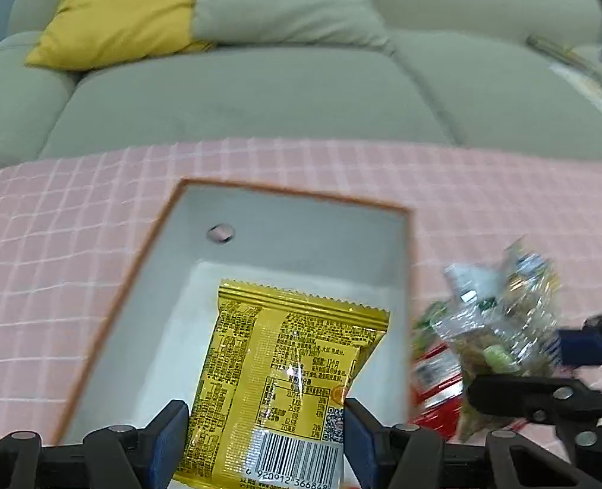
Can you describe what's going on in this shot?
A gripper holds a printed yellow packet over an open white box with a brown rim. The box sits on a pink checked cloth, with a second gripper and some shiny wrappers on the right. A grey-green sofa with cushions is in the background.
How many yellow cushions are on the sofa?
There is one yellow cushion.
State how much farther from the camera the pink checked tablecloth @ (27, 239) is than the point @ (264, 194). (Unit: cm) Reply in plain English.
The camera's distance to the pink checked tablecloth @ (27, 239) is greater than its distance to the point @ (264, 194) by 9.2 cm.
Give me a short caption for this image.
Robot gripper holding a yellow packet above an open box on a checked cloth.
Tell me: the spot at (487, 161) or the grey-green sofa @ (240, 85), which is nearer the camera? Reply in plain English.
Of the spot at (487, 161) and the grey-green sofa @ (240, 85), the shallower in depth is the spot at (487, 161).
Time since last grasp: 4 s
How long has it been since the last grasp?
4 s
